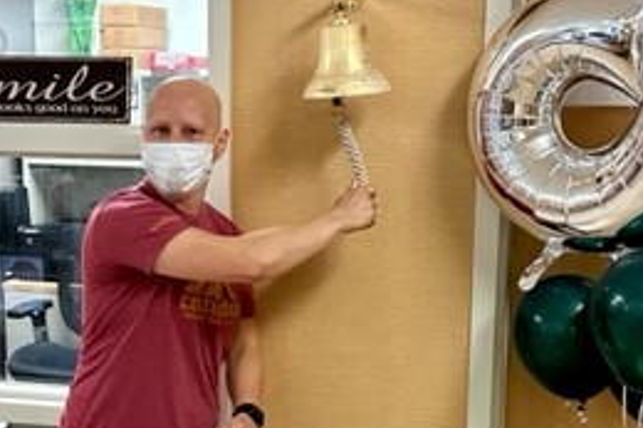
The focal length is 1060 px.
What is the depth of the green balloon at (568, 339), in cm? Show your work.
Opposite edges: (570, 273), (570, 403)
True size ≈ 24.6 cm
Size in the image = 403 − 273 = 130 px
Depth = focal length × true size / size in the image = 1060 × 24.6 / 130 = 200.6 cm
